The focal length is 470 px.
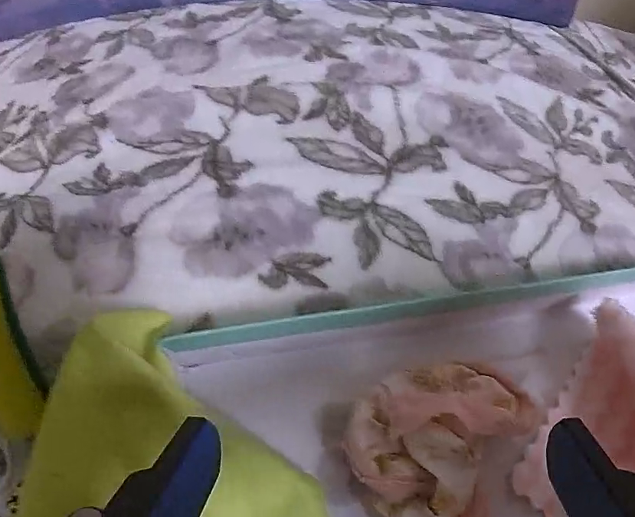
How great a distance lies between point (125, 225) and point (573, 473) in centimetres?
23.8

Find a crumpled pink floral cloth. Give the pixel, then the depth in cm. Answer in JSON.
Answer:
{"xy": [435, 446], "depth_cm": 15.0}

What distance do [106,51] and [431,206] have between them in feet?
0.954

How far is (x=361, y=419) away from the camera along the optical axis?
0.176 m

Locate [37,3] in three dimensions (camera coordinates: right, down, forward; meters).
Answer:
(-0.276, -0.246, 0.344)

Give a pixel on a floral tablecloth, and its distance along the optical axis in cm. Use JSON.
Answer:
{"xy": [243, 138], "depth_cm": 27.9}

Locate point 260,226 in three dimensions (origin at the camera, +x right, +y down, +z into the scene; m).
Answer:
(-0.030, -0.017, 0.247)

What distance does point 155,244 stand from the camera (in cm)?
24.0

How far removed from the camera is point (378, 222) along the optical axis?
0.251m

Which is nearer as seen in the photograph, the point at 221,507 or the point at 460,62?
the point at 221,507

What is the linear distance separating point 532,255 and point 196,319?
0.599 ft

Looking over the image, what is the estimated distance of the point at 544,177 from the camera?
0.275m

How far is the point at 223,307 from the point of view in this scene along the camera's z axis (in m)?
0.223

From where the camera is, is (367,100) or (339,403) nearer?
(339,403)

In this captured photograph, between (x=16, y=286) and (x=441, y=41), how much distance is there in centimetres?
35.1

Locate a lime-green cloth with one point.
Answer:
[153,446]

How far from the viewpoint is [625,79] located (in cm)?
35.3

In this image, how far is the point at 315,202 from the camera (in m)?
0.256

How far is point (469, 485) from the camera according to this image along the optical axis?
148 millimetres

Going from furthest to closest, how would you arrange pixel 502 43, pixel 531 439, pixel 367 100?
1. pixel 502 43
2. pixel 367 100
3. pixel 531 439
